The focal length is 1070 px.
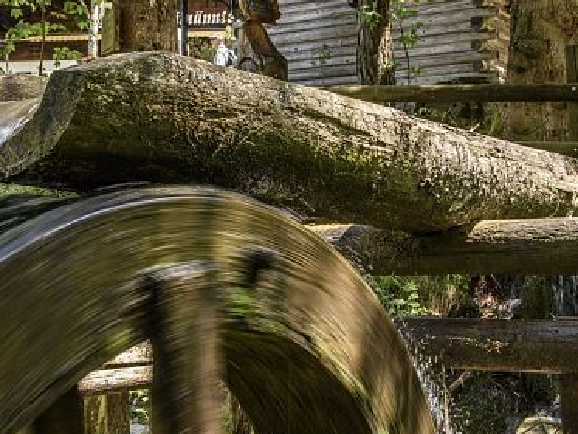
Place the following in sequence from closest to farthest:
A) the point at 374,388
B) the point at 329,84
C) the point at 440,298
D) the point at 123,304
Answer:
1. the point at 123,304
2. the point at 374,388
3. the point at 440,298
4. the point at 329,84

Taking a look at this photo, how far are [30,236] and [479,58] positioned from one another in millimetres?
14697

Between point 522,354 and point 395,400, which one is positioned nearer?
point 395,400

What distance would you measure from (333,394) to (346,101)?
707 mm

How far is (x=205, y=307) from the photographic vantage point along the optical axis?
215 cm

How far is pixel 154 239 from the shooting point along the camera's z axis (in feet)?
6.67

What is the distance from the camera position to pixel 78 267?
188 cm

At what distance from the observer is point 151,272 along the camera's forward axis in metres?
2.04

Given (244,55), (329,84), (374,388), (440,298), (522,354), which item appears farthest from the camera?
(329,84)

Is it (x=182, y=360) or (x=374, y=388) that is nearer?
(x=182, y=360)

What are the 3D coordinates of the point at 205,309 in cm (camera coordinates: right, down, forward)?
(-17, 19, 215)

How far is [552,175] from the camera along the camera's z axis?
3.74 m

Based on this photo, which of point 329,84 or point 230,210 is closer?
point 230,210

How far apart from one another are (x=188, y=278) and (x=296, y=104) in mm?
551

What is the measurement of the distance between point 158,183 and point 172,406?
48 cm

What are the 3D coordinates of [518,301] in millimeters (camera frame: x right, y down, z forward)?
(1543, 569, 7254)

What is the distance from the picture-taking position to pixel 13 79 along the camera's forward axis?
2.85 metres

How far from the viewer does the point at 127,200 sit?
2.00 meters

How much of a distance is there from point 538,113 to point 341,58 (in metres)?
10.4

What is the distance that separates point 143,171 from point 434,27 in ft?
48.4

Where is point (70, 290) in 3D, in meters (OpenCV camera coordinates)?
(-0.39, 0.13, 1.87)

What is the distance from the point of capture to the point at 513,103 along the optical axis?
7.06m

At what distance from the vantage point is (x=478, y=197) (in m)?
3.16
